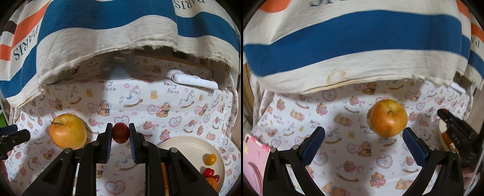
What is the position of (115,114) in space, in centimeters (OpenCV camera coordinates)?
(-1.1, 2.8, 20.3)

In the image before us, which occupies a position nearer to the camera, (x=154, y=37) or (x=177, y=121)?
(x=154, y=37)

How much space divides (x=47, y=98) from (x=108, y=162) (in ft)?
0.776

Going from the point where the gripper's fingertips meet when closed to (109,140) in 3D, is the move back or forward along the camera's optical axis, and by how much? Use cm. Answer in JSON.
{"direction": "back", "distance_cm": 4.1}

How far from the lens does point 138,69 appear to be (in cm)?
25.9

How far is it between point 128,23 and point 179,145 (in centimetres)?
26.3

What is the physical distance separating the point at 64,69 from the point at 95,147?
0.274 feet

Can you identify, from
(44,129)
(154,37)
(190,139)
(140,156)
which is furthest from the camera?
(44,129)

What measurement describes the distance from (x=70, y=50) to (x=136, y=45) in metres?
0.087

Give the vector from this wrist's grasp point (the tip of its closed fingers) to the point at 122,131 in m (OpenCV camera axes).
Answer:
(0.001, -0.001, -0.023)

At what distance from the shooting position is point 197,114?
0.184 meters

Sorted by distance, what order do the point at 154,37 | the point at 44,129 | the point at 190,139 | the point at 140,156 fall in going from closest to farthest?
the point at 140,156 → the point at 154,37 → the point at 190,139 → the point at 44,129

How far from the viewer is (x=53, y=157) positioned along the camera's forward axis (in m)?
0.149

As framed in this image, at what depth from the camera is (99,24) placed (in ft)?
0.347

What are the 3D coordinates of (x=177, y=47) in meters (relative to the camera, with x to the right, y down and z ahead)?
(0.085, -0.081, 0.103)

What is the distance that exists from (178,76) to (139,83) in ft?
0.295

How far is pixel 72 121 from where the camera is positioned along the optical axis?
0.565ft

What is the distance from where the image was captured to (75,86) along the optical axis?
7.31 inches

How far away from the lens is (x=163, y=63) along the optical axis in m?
0.265

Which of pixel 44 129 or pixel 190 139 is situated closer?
pixel 190 139

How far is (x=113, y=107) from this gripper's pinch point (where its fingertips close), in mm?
73

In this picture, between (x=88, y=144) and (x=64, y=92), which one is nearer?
(x=88, y=144)

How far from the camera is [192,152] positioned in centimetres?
14.3

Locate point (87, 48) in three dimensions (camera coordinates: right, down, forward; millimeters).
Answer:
(-42, -69, 99)

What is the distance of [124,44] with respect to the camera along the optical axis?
0.415 ft

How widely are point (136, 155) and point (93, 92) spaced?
0.152 metres

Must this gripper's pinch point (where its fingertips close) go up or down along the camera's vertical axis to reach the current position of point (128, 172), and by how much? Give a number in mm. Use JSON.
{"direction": "down", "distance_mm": 99}
